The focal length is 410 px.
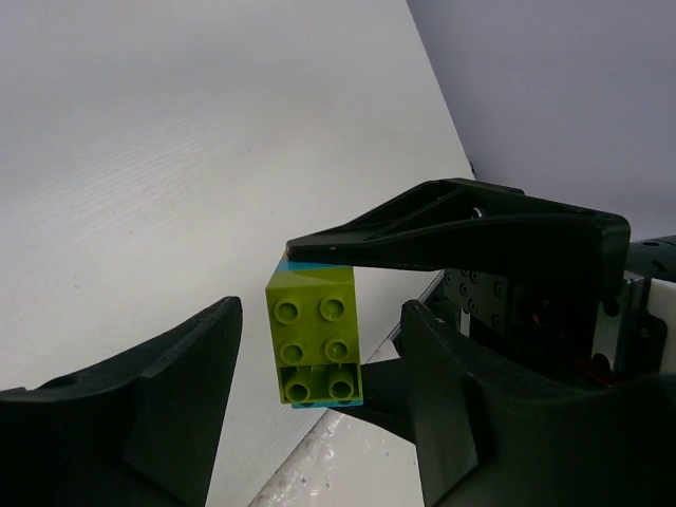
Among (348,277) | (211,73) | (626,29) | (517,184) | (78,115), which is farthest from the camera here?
(517,184)

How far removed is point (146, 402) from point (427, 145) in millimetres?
615

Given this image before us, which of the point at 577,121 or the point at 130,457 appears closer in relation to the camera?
the point at 130,457

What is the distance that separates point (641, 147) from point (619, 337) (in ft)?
1.982

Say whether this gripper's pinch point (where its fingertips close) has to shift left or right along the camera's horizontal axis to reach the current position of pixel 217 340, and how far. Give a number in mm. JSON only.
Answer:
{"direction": "left", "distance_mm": 28}

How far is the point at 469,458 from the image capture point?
0.074 meters

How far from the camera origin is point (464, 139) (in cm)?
73.4

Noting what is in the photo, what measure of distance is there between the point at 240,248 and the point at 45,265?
16.2cm

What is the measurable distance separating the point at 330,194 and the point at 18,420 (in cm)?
45.5

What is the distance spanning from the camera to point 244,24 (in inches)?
16.84

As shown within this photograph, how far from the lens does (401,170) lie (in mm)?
584

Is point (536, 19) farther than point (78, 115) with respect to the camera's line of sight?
Yes

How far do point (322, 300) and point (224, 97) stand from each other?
13.23 inches

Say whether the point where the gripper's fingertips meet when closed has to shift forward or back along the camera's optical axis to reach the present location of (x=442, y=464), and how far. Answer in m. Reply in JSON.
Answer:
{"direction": "back", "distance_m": 0.058}

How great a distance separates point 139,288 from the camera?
0.344 metres

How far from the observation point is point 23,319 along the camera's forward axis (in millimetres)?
291

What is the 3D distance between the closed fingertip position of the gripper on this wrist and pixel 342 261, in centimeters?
2.2

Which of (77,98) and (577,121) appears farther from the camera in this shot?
(577,121)

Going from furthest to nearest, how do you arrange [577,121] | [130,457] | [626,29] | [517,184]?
[517,184] > [577,121] > [626,29] > [130,457]

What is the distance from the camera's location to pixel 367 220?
0.608ft

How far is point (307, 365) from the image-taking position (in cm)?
15.3

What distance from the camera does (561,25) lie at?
558 millimetres

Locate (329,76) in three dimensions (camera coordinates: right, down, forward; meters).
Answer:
(-0.006, -0.225, 0.503)

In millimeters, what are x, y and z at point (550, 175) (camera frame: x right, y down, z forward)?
(360, -139, 679)

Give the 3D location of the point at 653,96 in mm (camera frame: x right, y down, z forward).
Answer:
(424, -217, 541)

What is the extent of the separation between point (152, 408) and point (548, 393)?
71 millimetres

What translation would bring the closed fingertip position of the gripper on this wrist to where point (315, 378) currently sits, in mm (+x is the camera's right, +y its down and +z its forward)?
(-1, 27, 3)
